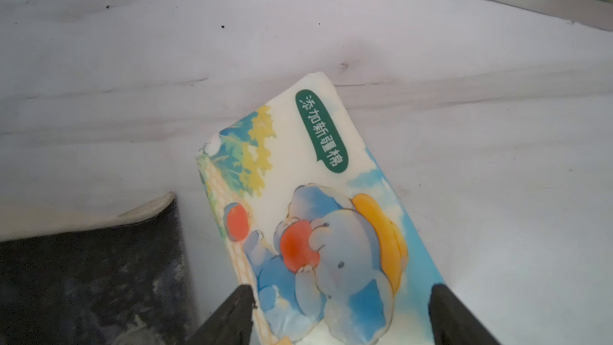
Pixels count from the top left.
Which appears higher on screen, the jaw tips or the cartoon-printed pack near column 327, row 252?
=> the cartoon-printed pack near column 327, row 252
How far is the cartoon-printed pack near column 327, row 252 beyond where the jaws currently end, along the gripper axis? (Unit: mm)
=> 18 mm
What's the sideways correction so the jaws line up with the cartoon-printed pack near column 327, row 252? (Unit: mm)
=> left 6 mm
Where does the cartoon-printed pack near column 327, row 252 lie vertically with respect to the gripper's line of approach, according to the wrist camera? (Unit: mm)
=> up 4 mm
